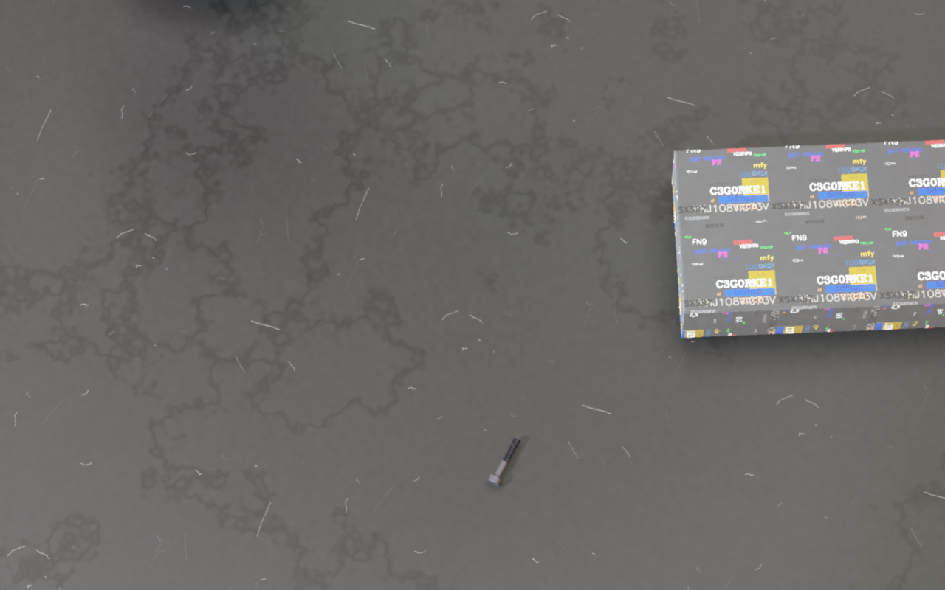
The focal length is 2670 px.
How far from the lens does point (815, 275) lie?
1.361 metres

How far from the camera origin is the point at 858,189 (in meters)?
1.376

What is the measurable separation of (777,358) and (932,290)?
0.290 feet

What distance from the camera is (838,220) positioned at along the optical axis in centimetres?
137.0

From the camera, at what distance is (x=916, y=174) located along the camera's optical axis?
4.519ft

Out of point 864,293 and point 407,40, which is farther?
point 407,40

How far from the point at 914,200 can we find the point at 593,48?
19.8 centimetres

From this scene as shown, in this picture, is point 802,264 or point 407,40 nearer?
point 802,264

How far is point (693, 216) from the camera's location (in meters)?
1.374

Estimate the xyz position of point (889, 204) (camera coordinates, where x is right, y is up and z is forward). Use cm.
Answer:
(21.4, 4.6, 137.2)

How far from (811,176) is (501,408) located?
200mm

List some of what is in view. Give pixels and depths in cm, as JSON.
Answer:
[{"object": "bolt", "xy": [503, 464], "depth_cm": 136.7}]

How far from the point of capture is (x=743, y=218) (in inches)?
54.03

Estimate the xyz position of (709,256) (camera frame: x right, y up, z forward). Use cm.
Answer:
(12.1, 2.0, 136.6)

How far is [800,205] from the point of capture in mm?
1374

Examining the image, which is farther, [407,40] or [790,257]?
[407,40]

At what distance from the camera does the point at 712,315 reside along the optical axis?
1.360 metres
